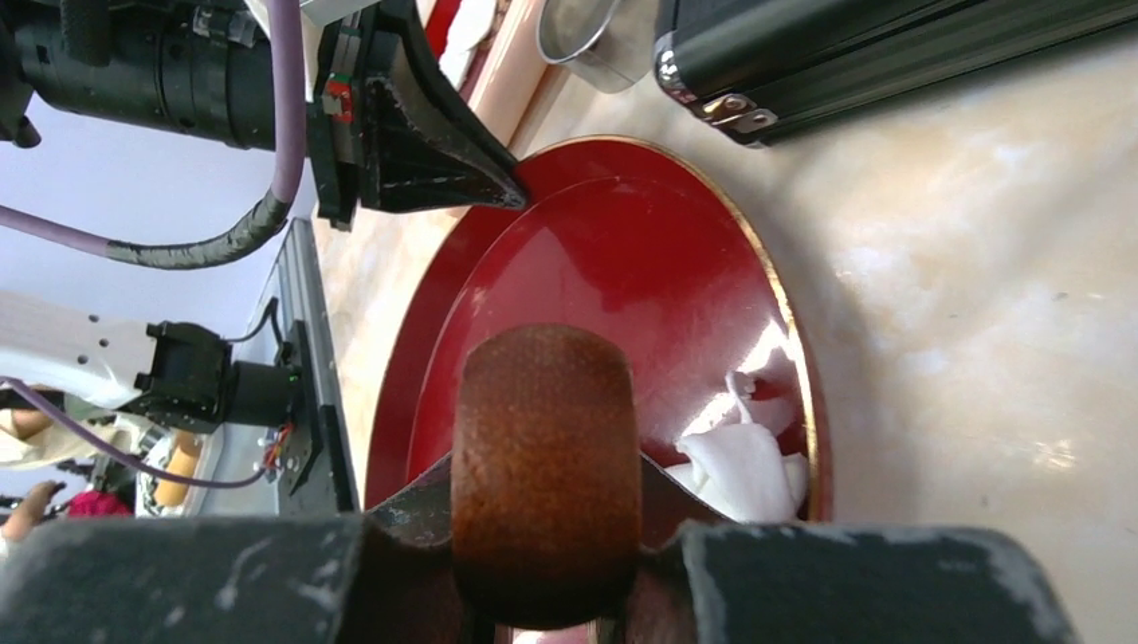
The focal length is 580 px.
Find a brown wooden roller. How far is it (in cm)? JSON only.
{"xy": [546, 446], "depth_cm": 6.4}
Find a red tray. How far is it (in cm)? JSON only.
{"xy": [630, 260], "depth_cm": 26.0}
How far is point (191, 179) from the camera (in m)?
0.712
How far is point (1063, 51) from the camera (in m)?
0.151
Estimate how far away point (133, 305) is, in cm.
77.9
